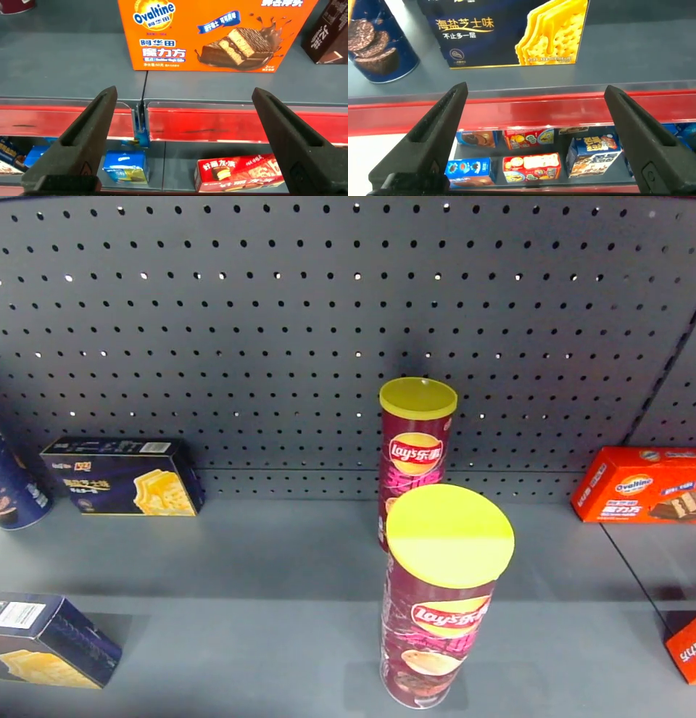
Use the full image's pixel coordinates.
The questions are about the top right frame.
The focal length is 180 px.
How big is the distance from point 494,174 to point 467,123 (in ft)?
1.12

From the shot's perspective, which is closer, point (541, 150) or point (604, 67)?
point (604, 67)

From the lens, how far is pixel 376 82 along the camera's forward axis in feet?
0.68

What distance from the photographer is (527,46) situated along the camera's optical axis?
0.20 m

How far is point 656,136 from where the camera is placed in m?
0.08

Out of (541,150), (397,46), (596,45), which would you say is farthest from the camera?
(541,150)

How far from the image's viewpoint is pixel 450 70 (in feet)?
0.73

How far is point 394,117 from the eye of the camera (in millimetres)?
201

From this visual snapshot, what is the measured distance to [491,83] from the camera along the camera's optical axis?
0.20 metres

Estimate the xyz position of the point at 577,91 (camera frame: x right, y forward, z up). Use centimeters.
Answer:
(5.9, 19.0, 0.9)

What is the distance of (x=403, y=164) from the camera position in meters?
0.07

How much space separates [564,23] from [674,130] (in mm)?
584

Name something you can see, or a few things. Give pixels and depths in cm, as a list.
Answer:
- red rail (566,100): 19.1 cm

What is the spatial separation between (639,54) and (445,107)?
245mm

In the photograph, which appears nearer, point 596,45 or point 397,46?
point 397,46

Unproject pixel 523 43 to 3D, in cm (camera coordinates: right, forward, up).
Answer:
(0.2, 19.3, 6.0)

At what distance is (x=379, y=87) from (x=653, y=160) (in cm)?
26.1

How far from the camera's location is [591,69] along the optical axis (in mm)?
216
